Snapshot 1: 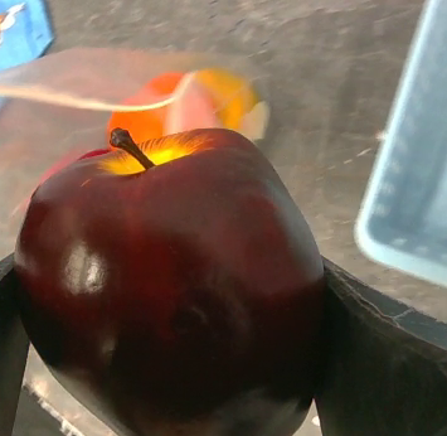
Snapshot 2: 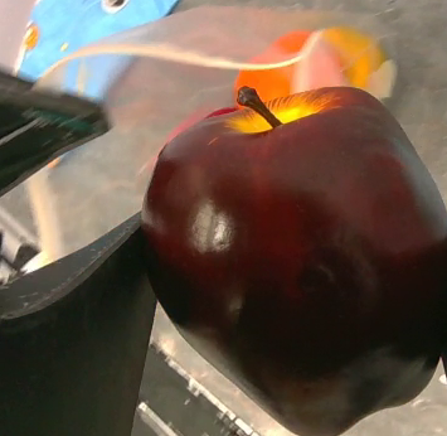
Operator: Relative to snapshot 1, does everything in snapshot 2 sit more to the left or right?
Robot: right
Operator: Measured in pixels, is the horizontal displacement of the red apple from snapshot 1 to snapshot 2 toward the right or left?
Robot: right
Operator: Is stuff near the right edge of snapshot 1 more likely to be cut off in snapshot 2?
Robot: yes
